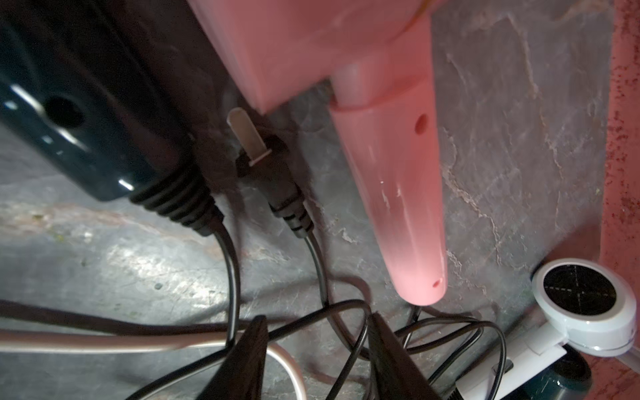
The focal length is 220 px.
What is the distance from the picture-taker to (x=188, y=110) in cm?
8.1

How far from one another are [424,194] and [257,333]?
0.258 feet

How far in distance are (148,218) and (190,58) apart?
0.06m

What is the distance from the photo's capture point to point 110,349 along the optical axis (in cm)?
10.0

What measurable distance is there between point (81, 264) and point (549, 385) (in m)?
0.50

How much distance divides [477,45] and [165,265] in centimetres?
18.1

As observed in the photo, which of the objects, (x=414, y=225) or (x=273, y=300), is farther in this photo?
(x=273, y=300)

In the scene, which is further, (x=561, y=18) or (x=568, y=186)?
(x=568, y=186)

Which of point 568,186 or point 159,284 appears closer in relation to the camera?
point 159,284

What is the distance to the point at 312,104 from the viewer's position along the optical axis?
3.77 inches

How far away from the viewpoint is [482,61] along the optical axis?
0.12 metres

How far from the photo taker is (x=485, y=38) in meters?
0.11

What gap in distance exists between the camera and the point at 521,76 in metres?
0.13

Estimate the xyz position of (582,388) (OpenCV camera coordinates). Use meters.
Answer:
(0.333, 0.224, 0.281)

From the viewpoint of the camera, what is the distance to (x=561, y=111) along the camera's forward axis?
0.16m

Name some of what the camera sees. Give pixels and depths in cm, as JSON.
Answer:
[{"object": "smooth pink plastic blow dryer", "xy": [387, 173], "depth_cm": 7.6}]

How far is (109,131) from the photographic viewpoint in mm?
51

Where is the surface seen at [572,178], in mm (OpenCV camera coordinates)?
(224, -17, 197)
